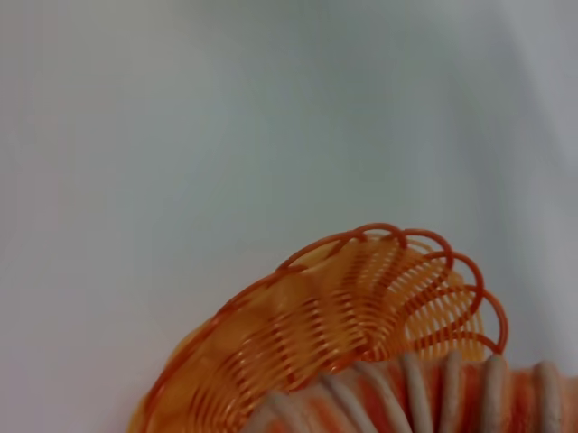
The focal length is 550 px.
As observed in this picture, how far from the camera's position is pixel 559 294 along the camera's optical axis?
357 mm

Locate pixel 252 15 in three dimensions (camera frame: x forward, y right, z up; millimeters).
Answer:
(279, -22, 103)

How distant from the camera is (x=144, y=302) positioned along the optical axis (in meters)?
0.23

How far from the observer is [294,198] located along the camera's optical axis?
27.5cm

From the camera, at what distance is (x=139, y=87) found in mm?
246

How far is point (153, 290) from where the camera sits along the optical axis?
0.23m

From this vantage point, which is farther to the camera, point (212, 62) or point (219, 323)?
point (212, 62)

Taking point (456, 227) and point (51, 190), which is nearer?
point (51, 190)

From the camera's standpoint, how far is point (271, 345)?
0.783ft

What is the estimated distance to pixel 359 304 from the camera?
0.26 metres

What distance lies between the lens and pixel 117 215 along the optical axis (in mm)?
233

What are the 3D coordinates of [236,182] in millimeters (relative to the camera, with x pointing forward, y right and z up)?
(261, -28, 17)

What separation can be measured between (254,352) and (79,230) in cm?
8.8

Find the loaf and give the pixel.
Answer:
(424, 397)

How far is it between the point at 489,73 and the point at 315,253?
20.3cm

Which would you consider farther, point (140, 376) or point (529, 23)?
point (529, 23)

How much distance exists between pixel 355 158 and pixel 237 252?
87 millimetres

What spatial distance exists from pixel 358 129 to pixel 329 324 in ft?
0.36
